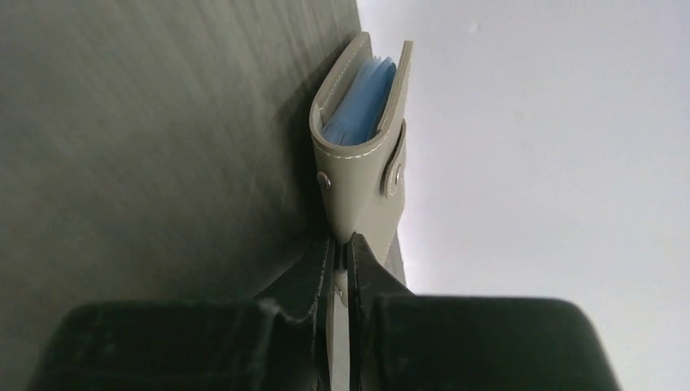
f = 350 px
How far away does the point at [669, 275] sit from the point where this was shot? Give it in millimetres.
208 millimetres
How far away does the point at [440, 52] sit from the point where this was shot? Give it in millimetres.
172 millimetres
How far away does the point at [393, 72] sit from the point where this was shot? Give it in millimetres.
145 millimetres
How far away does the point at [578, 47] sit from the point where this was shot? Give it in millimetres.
147 millimetres
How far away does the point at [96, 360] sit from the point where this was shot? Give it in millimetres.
30 millimetres
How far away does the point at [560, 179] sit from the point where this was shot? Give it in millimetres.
194 millimetres
